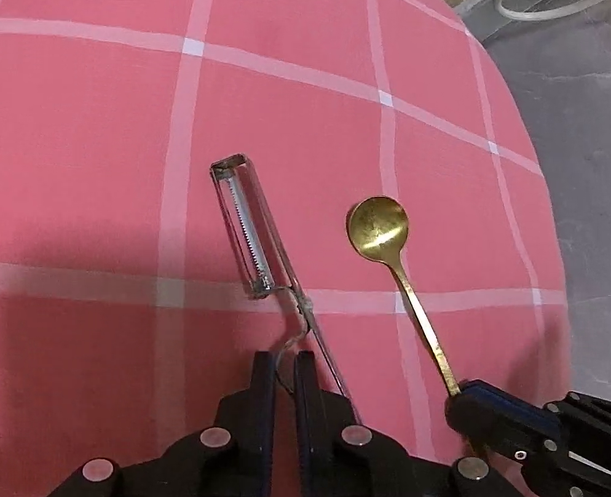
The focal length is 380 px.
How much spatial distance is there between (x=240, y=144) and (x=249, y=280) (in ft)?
0.178

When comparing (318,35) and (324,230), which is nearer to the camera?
(324,230)

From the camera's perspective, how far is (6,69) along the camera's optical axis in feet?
0.324

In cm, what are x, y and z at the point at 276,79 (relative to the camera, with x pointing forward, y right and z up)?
(15.9, -1.2, 7.7)

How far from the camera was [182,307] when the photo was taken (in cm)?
11.7

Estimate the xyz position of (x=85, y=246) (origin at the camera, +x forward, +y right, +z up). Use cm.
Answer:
(10.5, -6.9, 0.1)

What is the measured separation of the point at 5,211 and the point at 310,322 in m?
0.114

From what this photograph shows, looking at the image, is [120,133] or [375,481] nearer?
[375,481]

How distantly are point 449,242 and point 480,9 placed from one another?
2.386 feet

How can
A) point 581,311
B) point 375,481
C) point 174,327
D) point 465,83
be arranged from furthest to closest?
point 581,311
point 465,83
point 174,327
point 375,481

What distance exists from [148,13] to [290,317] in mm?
144

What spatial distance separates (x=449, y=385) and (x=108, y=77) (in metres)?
0.196

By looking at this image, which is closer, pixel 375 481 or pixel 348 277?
pixel 375 481

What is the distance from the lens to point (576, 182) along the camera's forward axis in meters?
0.545

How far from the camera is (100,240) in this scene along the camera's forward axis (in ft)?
0.356

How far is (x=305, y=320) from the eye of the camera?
137mm

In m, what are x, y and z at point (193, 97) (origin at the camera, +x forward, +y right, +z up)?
(0.138, -0.044, 0.061)

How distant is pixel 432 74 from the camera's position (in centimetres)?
21.6

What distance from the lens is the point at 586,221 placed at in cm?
52.9

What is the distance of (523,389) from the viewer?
0.180 meters

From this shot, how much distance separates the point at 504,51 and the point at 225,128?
80.0cm

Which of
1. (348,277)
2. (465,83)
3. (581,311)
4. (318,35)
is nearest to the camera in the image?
(348,277)

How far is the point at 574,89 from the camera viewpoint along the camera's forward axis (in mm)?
532
